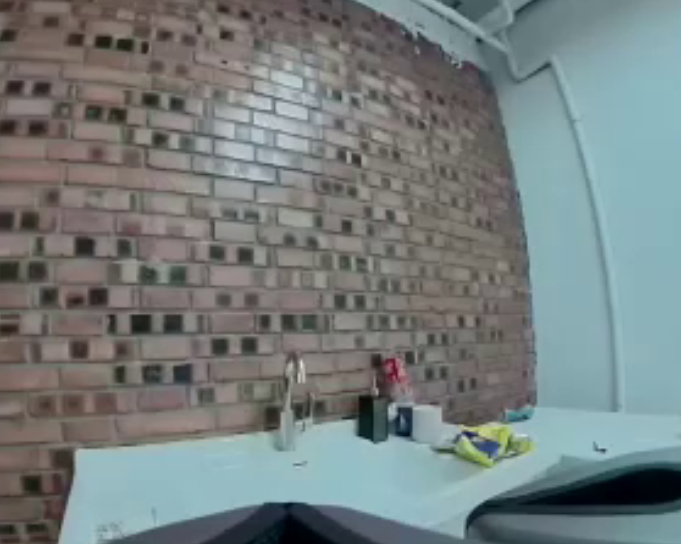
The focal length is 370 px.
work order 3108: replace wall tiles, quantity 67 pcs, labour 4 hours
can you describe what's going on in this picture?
it's a view of a white counter with a sink and a faucet, set against a patterned wall. a dark pump bottle, a white cylindrical item and a crumpled packet or cloth sit along the counter. a pipe runs down the pale wall on the right.
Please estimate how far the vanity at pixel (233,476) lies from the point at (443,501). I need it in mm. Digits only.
432
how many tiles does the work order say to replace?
it says to replace 67 pcs.
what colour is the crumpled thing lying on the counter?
it's mostly yellow with some dark blue or purple.
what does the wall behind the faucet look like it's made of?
brick, or brick-look tile
